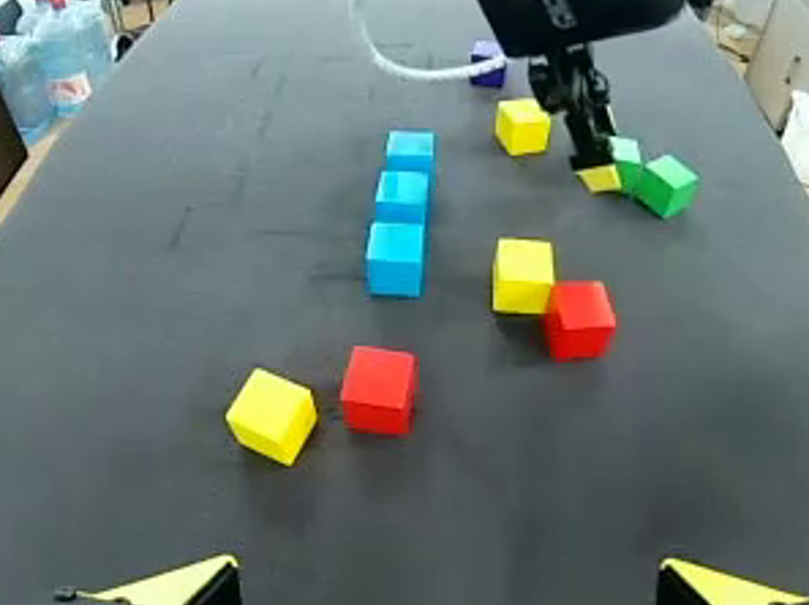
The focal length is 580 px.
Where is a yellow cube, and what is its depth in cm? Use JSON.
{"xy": [271, 415], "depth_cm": 25.5}
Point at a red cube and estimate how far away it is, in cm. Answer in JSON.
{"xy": [379, 380], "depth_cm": 26.8}
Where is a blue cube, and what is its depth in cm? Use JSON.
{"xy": [399, 243], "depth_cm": 31.5}
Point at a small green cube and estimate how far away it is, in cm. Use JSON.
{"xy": [671, 183], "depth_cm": 36.0}
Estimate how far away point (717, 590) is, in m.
0.086
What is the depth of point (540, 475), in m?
0.278
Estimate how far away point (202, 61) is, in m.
0.484
